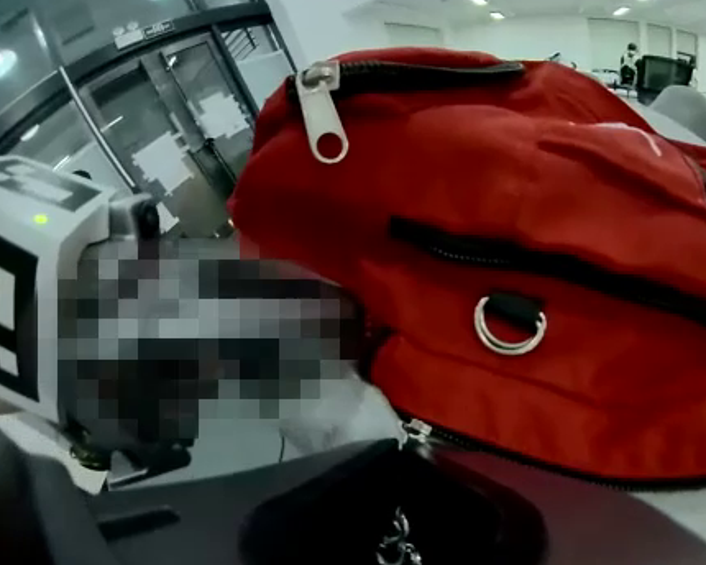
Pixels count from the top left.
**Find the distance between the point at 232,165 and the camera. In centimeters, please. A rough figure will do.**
279

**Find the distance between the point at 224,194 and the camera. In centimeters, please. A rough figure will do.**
279

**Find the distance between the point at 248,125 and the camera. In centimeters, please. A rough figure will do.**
282

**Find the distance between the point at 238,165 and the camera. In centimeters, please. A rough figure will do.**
285

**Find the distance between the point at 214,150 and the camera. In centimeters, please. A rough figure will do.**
260

